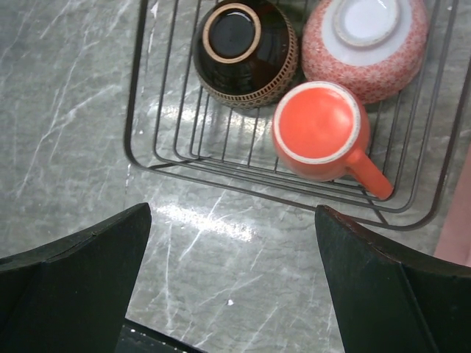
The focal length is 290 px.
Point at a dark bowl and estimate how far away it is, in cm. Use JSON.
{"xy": [246, 49], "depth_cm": 25.3}
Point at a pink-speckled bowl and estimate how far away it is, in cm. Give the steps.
Location: (363, 45)
Edge pixels: (302, 51), (423, 51)
Apparent size = 423 - 302 = 121 px
Real size ≈ 10.2 cm
Distance = focal length * real size / apparent size = 290 * 10.2 / 121 = 24.4 cm
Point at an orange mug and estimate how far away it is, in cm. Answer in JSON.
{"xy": [321, 123], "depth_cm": 19.5}
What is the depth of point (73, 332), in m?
0.084
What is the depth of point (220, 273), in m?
0.354
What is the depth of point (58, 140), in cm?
42.4
